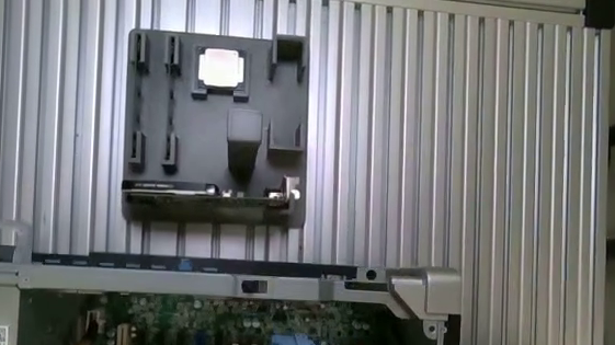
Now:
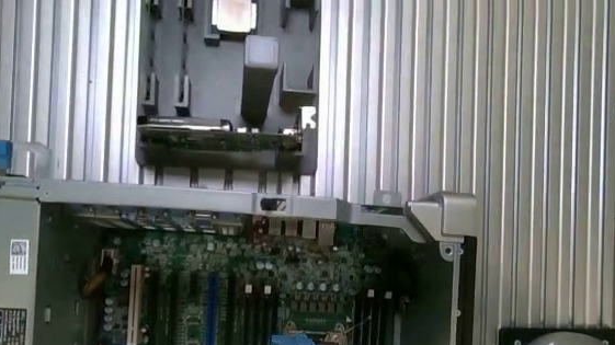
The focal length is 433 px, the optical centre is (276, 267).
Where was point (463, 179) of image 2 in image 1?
[452, 235]
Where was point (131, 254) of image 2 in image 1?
[117, 314]
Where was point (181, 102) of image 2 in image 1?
[167, 160]
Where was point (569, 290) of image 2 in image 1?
[559, 340]
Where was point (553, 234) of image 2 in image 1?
[543, 285]
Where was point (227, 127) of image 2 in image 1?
[212, 190]
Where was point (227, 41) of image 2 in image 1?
[214, 94]
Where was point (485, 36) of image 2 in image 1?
[475, 86]
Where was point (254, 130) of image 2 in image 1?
[240, 194]
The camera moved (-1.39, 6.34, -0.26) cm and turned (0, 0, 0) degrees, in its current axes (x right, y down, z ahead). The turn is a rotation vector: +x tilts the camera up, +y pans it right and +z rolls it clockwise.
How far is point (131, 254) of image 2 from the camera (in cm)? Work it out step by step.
Same point in image 1: (117, 314)
Lens distortion: small
Without the rotation = (117, 314) rotated by (0, 0, 0) degrees = (117, 314)
Parallax in y = 314 − 254 = 60 px
Pixels from centre = 314 − 267 = 47 px
Depth = (focal length × move down − pixels from centre × move ahead) ÷ parallax = (433 × 6.34 − 47 × (-0.26)) ÷ 60 = (2745.22 − (-12.22)) ÷ 60 = 2757.44 ÷ 60 = 46.0 cm
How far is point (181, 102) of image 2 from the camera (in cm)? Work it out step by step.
Same point in image 1: (167, 160)
Lens distortion: small
Without the rotation = (167, 160) rotated by (0, 0, 0) degrees = (167, 160)
Parallax in y = 160 − 102 = 58 px
Pixels from centre = 160 − 267 = -107 px
Depth = (focal length × move down − pixels from centre × move ahead) ÷ parallax = (433 × 6.34 − (-107) × (-0.26)) ÷ 58 = (2745.22 − 27.82) ÷ 58 = 2717.4 ÷ 58 = 46.9 cm
